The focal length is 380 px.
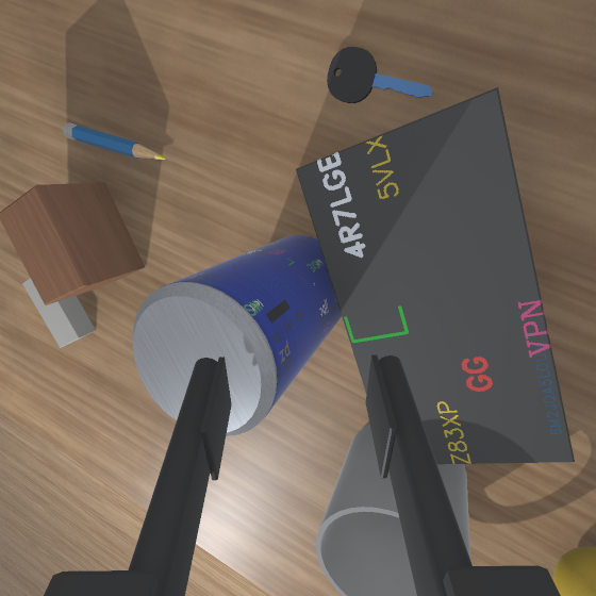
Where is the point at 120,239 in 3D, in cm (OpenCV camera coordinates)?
(-13.3, -4.4, 28.4)

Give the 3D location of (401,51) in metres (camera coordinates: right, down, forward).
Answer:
(0.053, -0.126, 0.193)

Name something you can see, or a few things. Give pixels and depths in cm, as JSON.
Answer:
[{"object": "block", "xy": [70, 238], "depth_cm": 24.9}, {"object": "mug", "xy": [375, 537], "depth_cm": 25.6}, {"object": "box", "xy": [444, 281], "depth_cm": 16.8}, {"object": "key", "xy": [365, 78], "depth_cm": 19.9}, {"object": "can", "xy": [238, 324], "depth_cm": 13.1}, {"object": "pencil", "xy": [109, 142], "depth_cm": 26.3}]

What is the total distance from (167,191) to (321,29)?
0.467 ft

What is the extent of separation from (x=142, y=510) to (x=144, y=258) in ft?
5.466

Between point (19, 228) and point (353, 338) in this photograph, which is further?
point (19, 228)

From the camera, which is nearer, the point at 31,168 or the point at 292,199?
the point at 292,199

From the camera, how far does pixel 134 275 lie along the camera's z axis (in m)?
0.305

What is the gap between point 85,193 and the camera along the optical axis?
0.269 metres

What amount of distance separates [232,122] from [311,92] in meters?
0.054

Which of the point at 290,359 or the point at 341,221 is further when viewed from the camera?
the point at 341,221

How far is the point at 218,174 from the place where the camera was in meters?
0.251

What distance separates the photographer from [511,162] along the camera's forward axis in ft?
0.477

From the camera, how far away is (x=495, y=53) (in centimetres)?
18.0

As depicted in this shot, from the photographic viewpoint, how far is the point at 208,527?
36.9 centimetres

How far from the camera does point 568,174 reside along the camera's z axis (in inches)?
7.21

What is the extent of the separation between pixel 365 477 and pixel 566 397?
4.82 inches

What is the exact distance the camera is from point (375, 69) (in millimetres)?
197
